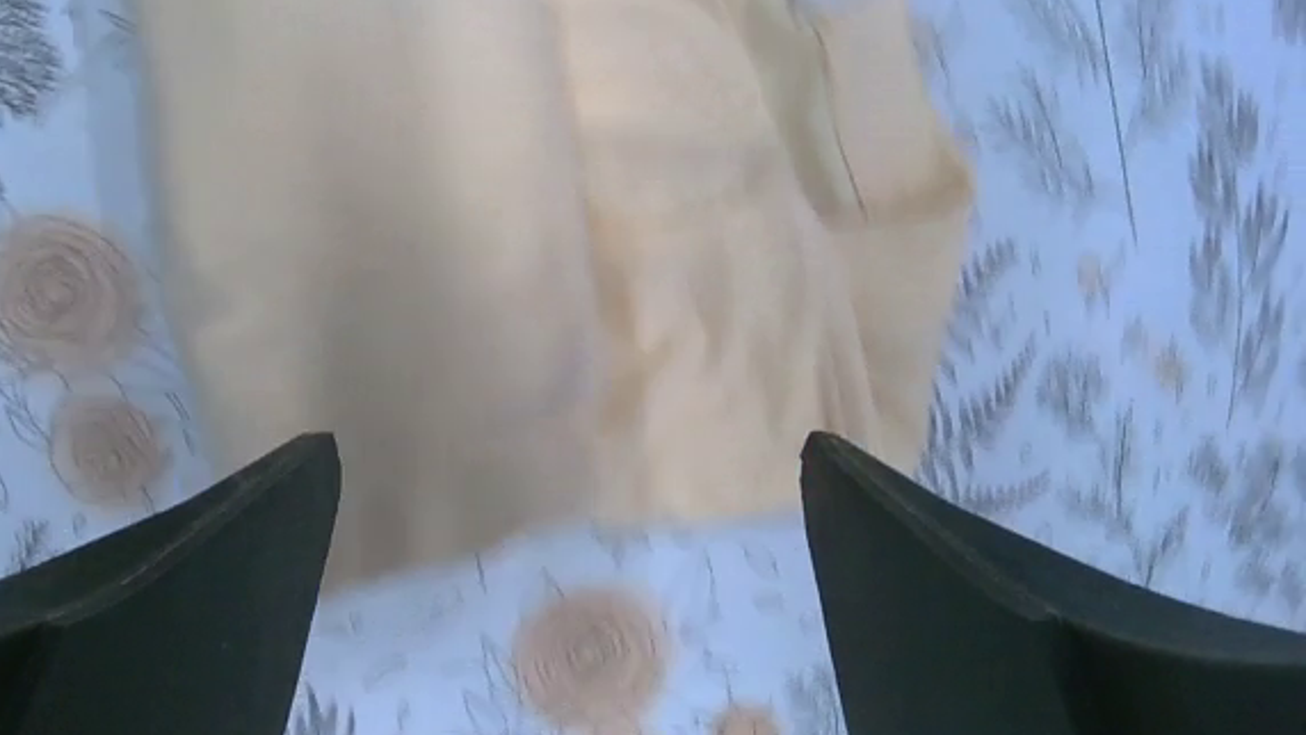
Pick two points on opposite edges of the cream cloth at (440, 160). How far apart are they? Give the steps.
Physical size ≈ 21.1 cm
Endpoints: (160, 189), (930, 110)
Apparent size = √((930 - 160)² + (189 - 110)²) = 774 px
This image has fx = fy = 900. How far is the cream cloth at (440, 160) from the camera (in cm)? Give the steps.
Distance from the camera = focal length · physical size / apparent size = 900 · 21.1 / 774 = 24.5 cm
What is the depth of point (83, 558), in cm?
9.1
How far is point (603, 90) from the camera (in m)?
0.24
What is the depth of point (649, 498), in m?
0.25
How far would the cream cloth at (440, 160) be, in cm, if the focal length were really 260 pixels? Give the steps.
Distance from the camera = focal length · physical size / apparent size = 260 · 21.1 / 774 = 7.1 cm
